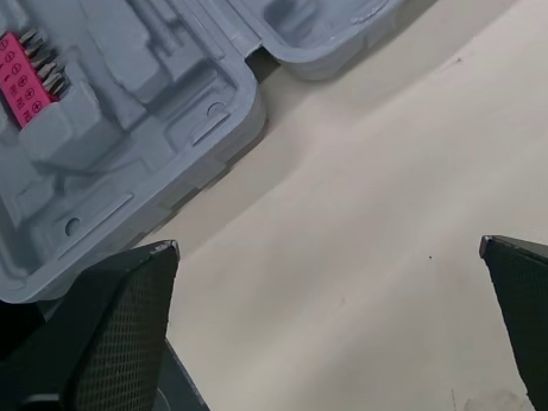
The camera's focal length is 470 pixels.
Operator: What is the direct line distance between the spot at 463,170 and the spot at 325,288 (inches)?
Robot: Measured in 3D, the distance from the spot at 463,170 to the spot at 325,288 is 2.2 inches.
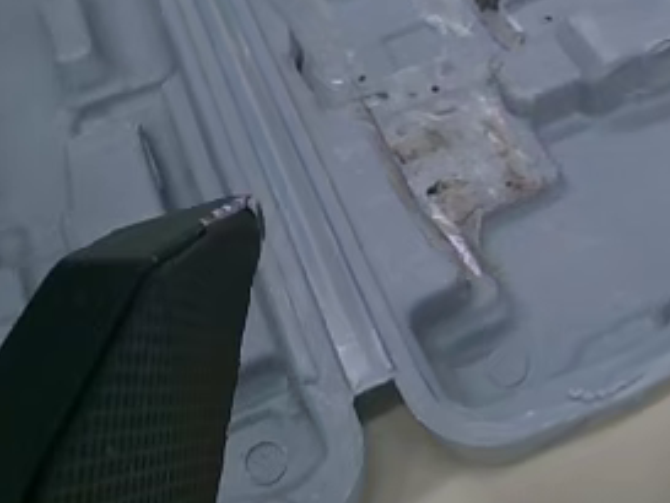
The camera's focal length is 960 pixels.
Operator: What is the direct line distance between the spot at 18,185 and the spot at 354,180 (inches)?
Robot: Measured in 3D, the distance from the spot at 18,185 to the spot at 354,180 is 3.0 inches.
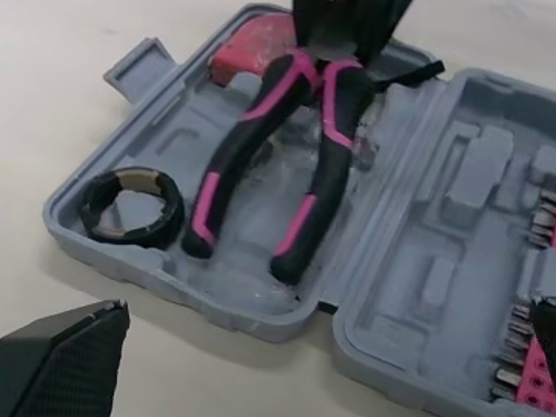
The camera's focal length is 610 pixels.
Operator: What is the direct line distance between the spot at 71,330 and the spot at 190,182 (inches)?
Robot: Measured in 3D, the distance from the spot at 71,330 to the spot at 190,182 is 7.7 inches.
